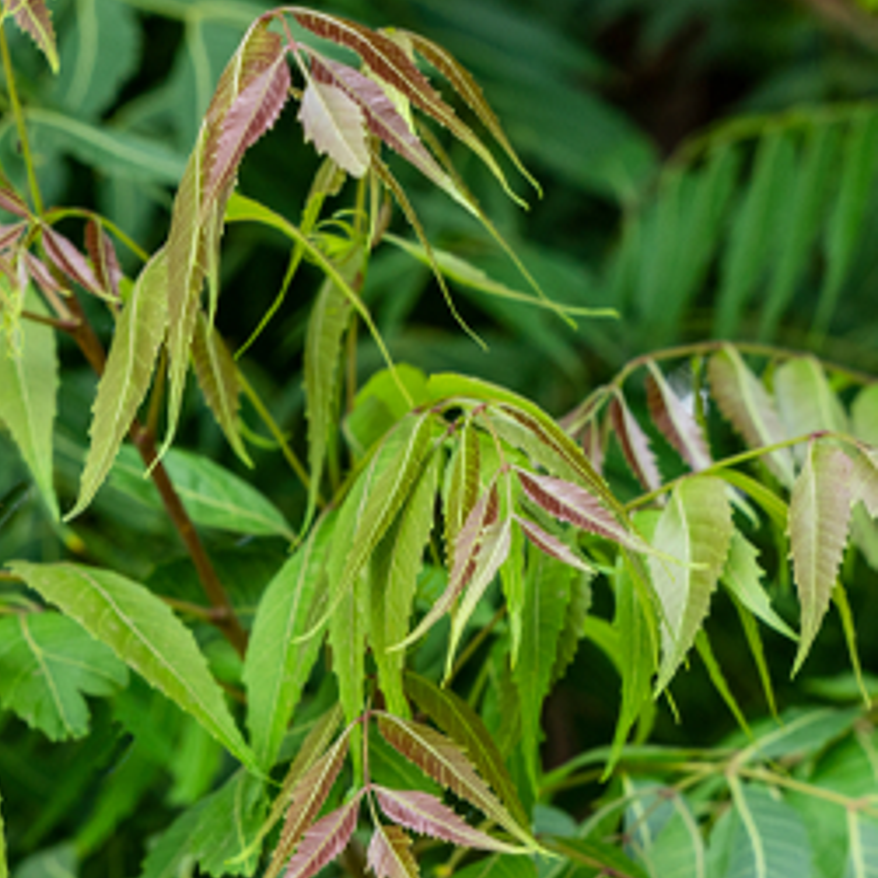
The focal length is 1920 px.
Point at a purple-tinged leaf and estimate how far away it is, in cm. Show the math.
Position in the image: (820, 529)
Edge pixels: (795, 669), (827, 439)
Span in the image = sqrt((827 - 795)^2 + (669 - 439)^2) = 232 px
True span: about 4.3 cm
Depth = focal length * true span / span in the image = 1920 * 4.3 / 232 = 35.6 cm
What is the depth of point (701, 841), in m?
0.44
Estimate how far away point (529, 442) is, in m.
0.34
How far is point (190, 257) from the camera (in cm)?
31.6
